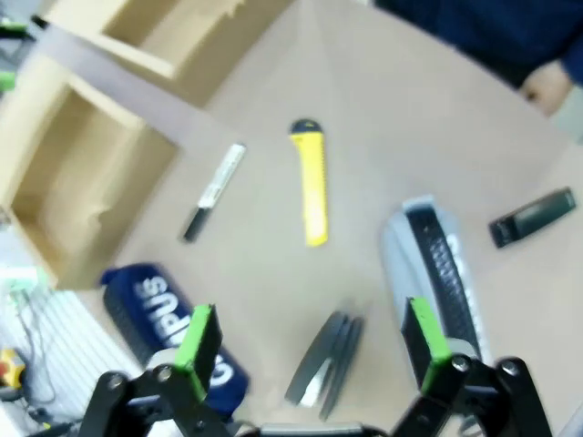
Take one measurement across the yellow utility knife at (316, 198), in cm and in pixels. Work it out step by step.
Real span ≈ 14.3 cm
Edges: (304, 120), (323, 243)
Apparent span = √((323 − 304)² + (243 − 120)²) = 124 px
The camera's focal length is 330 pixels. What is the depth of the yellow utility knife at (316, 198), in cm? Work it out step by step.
Depth = focal length × real span / apparent span = 330 × 14.3 / 124 = 38.1 cm
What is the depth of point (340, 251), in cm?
36.1
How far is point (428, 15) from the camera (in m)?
0.400
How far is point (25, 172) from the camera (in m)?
0.373
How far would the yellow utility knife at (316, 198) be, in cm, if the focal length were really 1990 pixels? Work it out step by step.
Depth = focal length × real span / apparent span = 1990 × 14.3 / 124 = 229.5 cm
